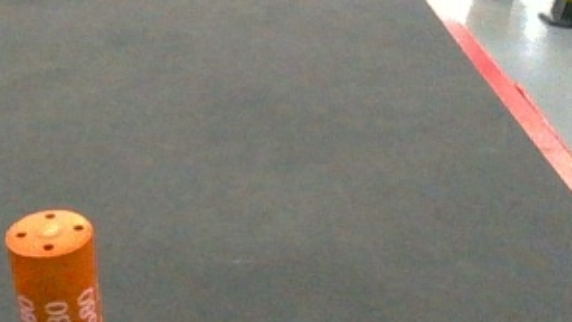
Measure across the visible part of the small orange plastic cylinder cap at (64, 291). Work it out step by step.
True size ≈ 4.1 cm
Edge pixels: (17, 297), (98, 288)
Size in pixels = sqrt((98 - 17)^2 + (297 - 288)^2) = 81 px
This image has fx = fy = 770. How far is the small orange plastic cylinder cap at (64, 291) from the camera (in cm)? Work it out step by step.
Distance = focal length * true size / size in pixels = 770 * 4.1 / 81 = 39.0 cm
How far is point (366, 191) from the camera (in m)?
0.62
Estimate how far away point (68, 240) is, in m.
0.39
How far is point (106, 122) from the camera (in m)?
0.74
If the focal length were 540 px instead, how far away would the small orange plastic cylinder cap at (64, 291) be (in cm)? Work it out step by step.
Distance = focal length * true size / size in pixels = 540 * 4.1 / 81 = 27.3 cm
